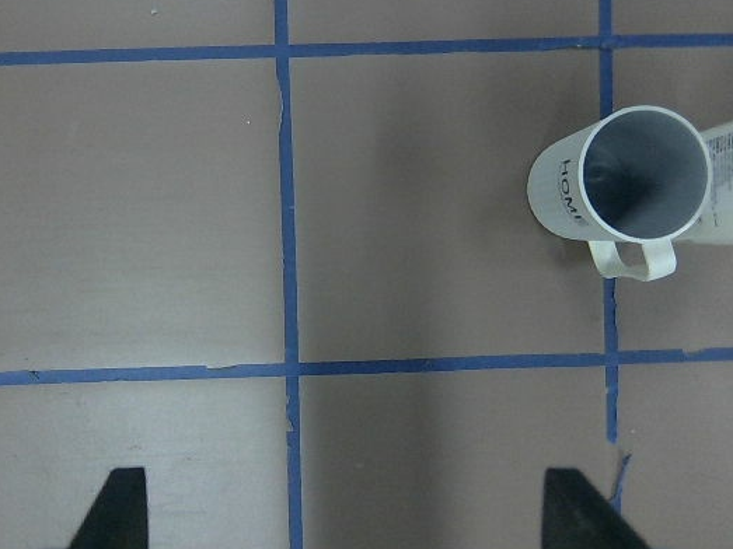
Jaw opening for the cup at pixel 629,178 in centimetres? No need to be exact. roughly 9 centimeters
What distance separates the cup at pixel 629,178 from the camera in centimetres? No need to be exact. roughly 47 centimeters
